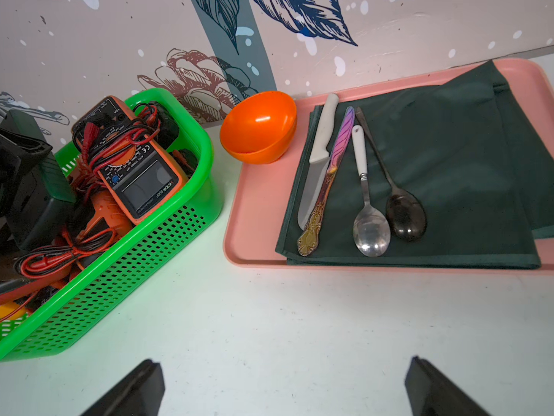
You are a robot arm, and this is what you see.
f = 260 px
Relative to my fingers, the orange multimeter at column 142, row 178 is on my left.
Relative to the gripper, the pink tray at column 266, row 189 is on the left.
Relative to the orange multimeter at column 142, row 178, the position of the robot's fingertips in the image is lower.
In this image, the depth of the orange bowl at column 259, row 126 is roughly 15 inches.
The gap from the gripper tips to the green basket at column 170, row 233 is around 10 inches.
